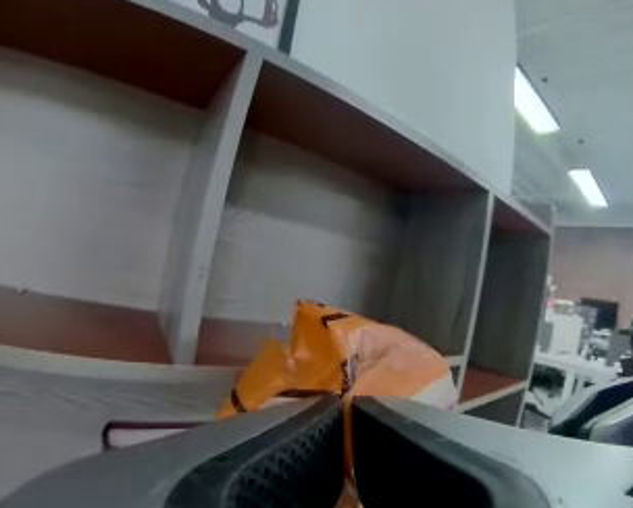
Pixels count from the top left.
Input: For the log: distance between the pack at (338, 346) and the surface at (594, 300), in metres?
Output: Around 5.390 m.
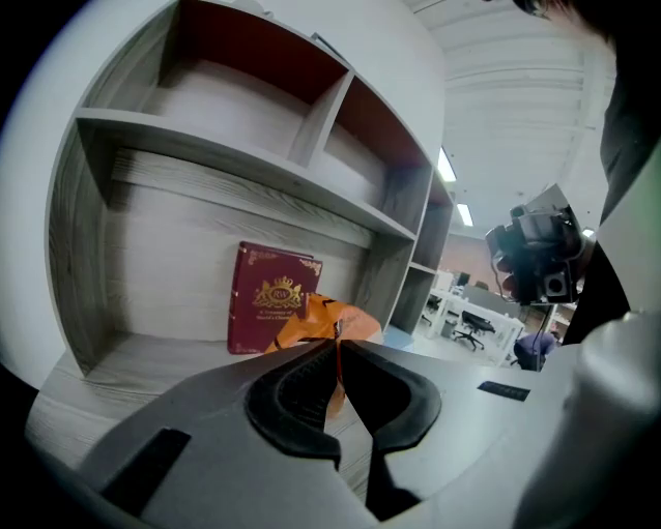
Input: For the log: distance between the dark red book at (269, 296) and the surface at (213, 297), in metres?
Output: Around 0.112 m.
